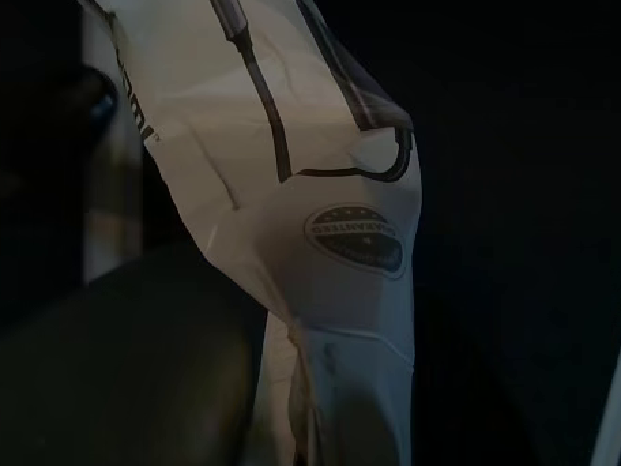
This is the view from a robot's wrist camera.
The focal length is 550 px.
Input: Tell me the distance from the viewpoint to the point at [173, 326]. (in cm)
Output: ~8.7 cm
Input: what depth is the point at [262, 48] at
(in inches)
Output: ~4.5 in
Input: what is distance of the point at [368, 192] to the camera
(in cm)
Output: ~8.9 cm
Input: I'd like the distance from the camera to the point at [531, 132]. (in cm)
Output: ~59.0 cm
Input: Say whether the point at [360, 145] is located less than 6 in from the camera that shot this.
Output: yes
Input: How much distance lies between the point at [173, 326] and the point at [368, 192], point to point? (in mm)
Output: ~37 mm
